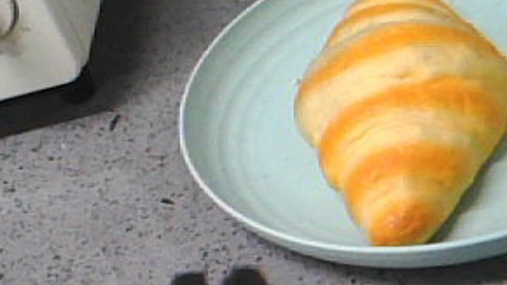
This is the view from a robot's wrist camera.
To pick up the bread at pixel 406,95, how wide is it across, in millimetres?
75 mm
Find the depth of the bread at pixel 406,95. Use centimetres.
It's 29.9 cm away.
